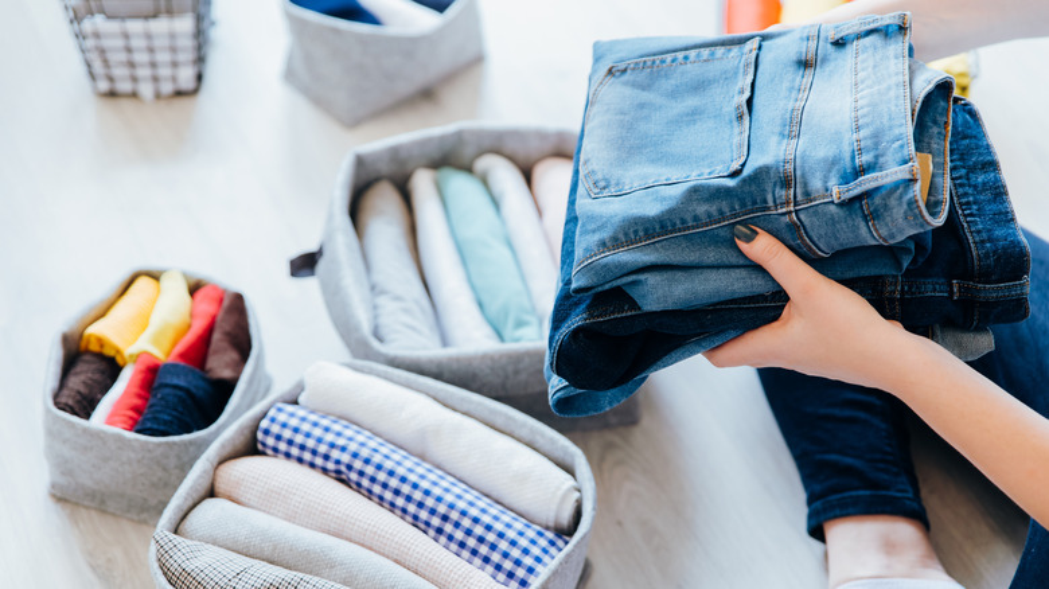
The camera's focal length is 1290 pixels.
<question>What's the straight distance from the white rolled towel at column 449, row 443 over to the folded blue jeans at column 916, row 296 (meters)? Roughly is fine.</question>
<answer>~0.37 m</answer>
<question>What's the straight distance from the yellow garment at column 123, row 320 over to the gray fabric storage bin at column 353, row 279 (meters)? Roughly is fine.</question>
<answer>~0.20 m</answer>
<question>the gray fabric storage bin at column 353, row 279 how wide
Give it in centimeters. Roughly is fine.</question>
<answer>~29 cm</answer>
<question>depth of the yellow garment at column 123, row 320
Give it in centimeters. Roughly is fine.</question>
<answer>~109 cm</answer>
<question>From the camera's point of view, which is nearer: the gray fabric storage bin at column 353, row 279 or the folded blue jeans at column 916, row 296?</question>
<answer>the folded blue jeans</answer>
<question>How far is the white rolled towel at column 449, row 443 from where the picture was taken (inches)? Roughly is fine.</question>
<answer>~40 in</answer>
